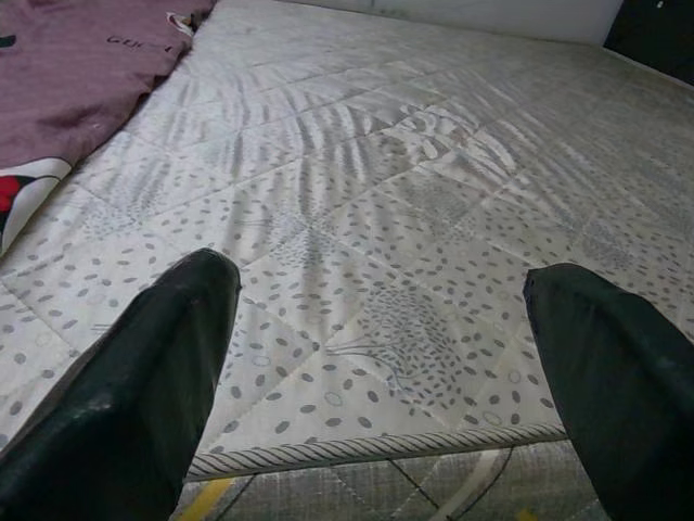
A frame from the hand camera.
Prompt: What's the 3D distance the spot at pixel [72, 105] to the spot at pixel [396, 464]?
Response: ~0.458 meters

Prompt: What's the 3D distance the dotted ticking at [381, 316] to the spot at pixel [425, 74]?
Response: ~0.689 meters

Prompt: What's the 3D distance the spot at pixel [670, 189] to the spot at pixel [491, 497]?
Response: ~0.544 meters

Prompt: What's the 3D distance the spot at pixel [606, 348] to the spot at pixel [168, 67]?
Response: ~0.717 meters

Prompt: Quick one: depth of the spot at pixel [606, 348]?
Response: ~0.073 meters

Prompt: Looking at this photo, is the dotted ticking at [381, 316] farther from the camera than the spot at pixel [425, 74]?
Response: no

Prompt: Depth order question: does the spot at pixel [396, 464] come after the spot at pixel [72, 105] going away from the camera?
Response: no

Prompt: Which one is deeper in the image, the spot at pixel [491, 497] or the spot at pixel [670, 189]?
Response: the spot at pixel [670, 189]

